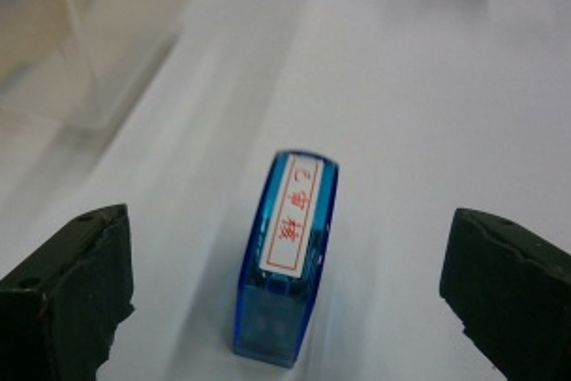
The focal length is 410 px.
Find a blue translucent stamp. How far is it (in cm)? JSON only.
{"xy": [286, 244], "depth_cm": 9.9}
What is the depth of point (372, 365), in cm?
14.1
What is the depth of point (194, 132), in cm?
20.1
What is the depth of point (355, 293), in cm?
15.6
